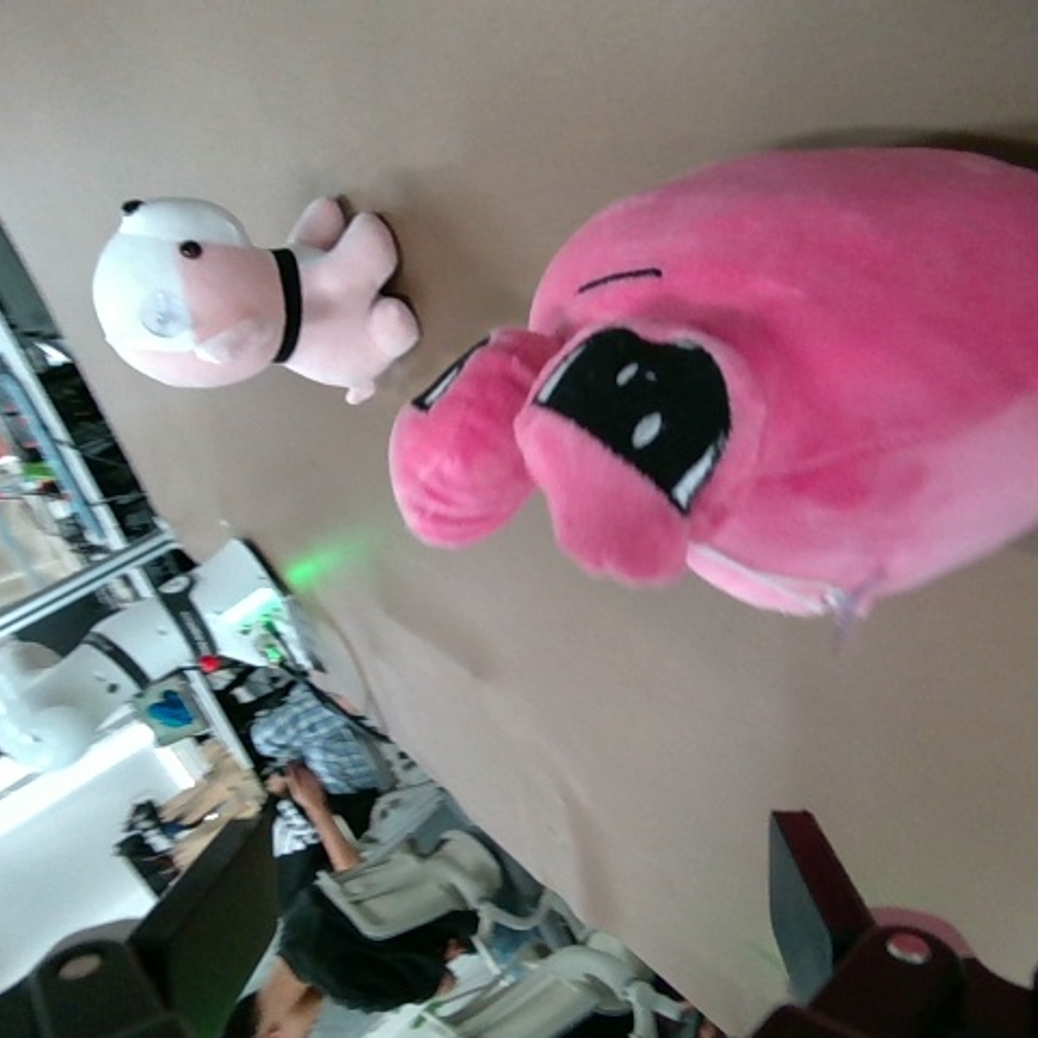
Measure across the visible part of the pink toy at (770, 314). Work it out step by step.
Physical span ~ 13.1 cm
Edges: (770, 154), (770, 606)
Span in pixels = 606 - 154 = 452 px
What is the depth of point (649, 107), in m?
0.344
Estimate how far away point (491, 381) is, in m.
0.211
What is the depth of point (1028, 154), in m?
0.252
